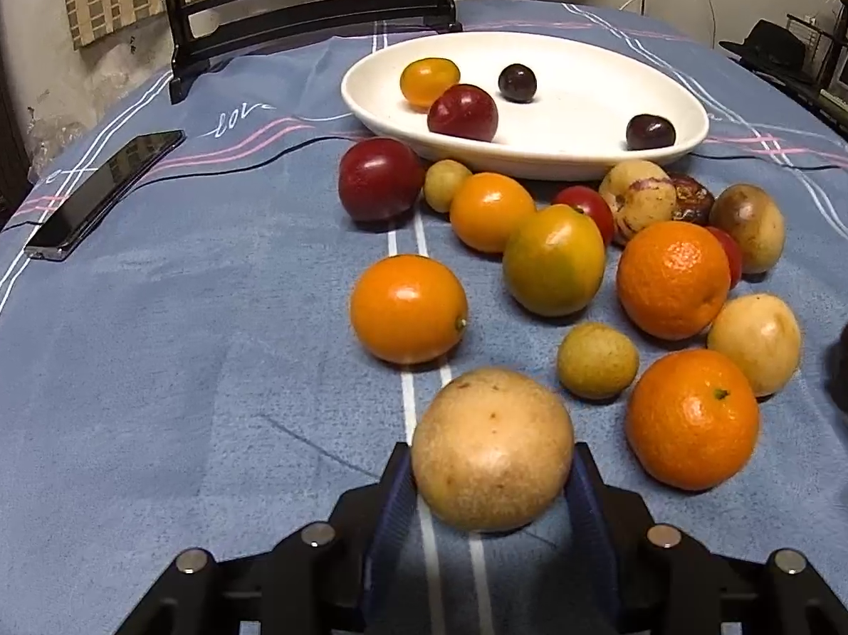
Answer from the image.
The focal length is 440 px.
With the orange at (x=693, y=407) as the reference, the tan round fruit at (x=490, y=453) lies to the left in the picture.
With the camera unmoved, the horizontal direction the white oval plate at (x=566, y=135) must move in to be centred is left.
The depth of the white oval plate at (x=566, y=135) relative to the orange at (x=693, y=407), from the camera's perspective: farther.
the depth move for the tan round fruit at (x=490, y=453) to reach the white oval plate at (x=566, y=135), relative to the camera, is farther
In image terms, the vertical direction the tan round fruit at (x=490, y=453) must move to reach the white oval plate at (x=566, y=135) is up.
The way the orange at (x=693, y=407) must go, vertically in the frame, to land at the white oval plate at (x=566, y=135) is up.
